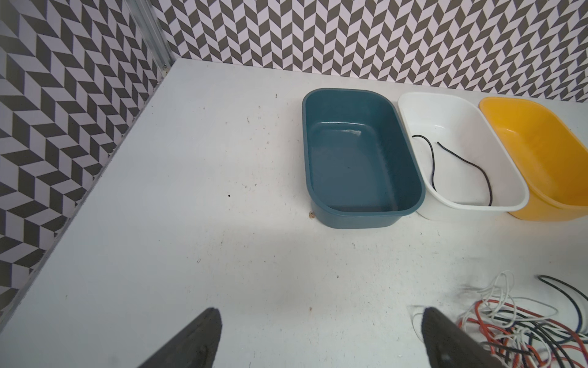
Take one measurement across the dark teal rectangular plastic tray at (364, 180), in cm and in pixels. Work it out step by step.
Actual size ≈ 17.4 cm
Edge pixels: (305, 160), (413, 153)
Size in pixels = √((413 − 305)² + (160 − 153)²) = 108 px
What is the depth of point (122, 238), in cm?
27.7
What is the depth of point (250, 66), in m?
0.533
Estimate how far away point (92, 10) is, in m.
0.347
